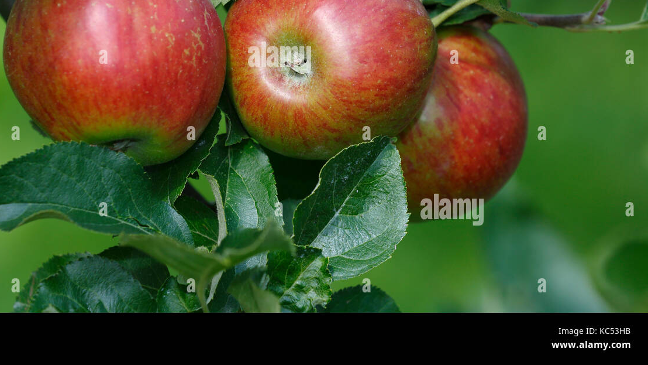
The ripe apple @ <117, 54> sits 13 inches from the camera.
